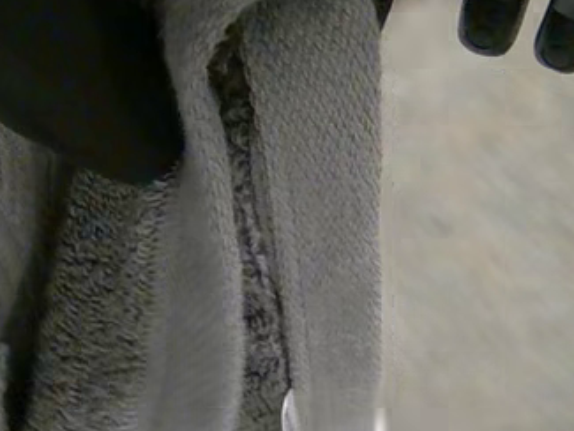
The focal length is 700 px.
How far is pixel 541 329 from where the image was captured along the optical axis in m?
0.632

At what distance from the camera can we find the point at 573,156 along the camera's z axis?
2.294 ft

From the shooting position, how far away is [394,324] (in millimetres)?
709

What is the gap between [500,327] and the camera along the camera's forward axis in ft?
2.139

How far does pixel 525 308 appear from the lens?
650 millimetres

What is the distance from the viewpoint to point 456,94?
2.648 feet

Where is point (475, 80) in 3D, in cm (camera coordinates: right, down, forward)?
(21.3, -15.2, 80.3)

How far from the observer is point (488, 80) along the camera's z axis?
79.4 cm

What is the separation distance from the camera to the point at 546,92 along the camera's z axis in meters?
0.749

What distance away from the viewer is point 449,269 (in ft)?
2.317
